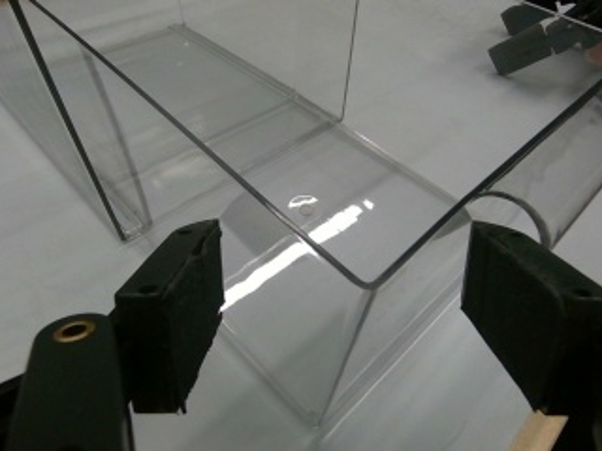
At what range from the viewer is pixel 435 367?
6.38 inches

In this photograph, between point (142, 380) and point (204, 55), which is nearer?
point (142, 380)

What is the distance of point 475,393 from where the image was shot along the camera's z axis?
155mm

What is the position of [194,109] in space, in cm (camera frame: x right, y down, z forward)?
(-7.1, -7.7, 27.3)

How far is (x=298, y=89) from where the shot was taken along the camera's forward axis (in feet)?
0.894

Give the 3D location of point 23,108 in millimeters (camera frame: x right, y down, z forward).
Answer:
(-147, -62, 217)

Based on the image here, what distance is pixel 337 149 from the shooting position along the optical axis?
0.252 meters

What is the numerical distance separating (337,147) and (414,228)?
0.074 m

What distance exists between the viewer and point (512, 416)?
15.0 cm

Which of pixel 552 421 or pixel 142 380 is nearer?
pixel 142 380

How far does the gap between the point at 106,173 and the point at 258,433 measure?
0.117 m

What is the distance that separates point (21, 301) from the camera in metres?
0.175

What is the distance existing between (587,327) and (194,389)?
0.131 meters

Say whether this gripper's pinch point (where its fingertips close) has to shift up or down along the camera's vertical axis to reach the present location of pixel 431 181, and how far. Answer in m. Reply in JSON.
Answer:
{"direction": "up", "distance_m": 0.033}

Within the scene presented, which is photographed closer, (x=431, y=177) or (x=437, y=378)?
(x=437, y=378)

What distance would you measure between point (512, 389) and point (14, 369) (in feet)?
0.630

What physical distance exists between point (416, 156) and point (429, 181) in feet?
0.073

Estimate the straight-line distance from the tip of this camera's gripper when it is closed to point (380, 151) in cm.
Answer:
15.5

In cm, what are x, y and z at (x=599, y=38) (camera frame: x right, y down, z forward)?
(14.3, -9.0, 19.2)

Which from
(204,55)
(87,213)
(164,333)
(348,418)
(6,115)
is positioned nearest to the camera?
(164,333)

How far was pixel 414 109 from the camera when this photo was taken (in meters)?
0.287

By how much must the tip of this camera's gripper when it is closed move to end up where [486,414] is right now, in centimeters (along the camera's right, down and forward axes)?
(5.8, 6.3, 3.7)

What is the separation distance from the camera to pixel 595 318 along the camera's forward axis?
6.6 cm

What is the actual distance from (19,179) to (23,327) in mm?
97

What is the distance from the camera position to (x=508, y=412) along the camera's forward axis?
15.1 cm

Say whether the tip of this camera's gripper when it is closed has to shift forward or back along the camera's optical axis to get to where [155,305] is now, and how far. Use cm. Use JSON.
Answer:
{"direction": "back", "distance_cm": 4.6}

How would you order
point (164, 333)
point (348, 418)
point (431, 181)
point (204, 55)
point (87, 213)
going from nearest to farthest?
point (164, 333) → point (348, 418) → point (87, 213) → point (431, 181) → point (204, 55)
